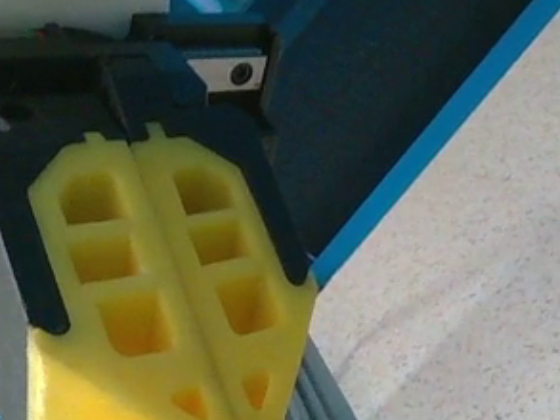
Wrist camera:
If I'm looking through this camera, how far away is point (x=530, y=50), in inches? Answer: Approx. 29.0 inches
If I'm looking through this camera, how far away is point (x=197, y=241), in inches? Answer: Approx. 5.1 inches
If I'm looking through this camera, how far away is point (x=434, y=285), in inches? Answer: Approx. 24.4 inches
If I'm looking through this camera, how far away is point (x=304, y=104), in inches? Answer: Approx. 31.6 inches
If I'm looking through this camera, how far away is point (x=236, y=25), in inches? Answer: Approx. 6.8 inches
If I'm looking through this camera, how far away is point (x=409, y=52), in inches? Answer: Approx. 31.9 inches
